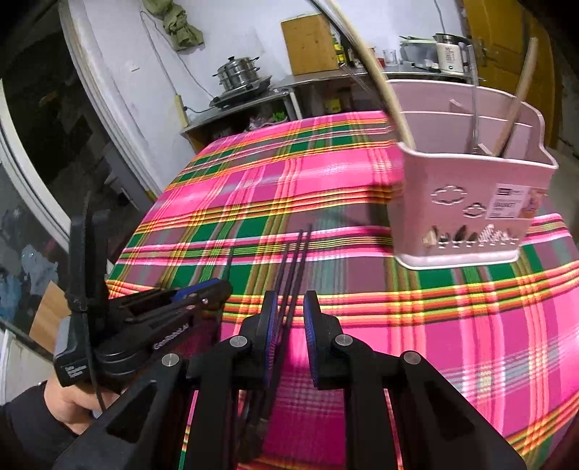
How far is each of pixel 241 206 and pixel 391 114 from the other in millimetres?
246

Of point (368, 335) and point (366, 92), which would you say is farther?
point (366, 92)

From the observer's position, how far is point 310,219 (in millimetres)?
254

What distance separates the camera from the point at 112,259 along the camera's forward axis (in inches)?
71.97

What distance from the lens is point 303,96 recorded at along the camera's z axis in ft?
3.895

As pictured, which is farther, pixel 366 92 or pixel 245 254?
pixel 366 92

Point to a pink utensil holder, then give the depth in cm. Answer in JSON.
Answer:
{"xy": [466, 202], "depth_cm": 11.5}

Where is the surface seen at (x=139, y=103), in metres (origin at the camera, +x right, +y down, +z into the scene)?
(-0.836, -0.789, 0.855)

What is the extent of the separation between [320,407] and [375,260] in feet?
0.441

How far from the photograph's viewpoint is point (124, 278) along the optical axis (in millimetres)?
300

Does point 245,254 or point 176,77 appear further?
point 176,77

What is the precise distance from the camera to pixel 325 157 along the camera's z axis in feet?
1.104

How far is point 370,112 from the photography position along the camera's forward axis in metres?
0.452

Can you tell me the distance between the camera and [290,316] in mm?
185

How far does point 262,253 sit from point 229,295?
2.33 inches

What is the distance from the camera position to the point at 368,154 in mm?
310

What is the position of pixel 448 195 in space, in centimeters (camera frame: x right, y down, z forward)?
(10.6, -3.1, 11.6)

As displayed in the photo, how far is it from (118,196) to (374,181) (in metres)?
3.416
